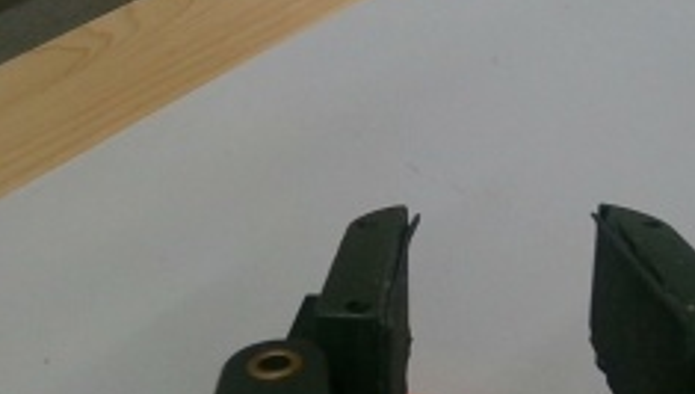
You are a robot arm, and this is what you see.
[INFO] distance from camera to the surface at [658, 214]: 183 millimeters
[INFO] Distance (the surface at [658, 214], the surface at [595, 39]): 79 millimeters
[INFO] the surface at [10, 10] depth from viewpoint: 1337 millimeters
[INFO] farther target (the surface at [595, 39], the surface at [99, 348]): the surface at [595, 39]
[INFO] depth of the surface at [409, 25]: 249 millimeters
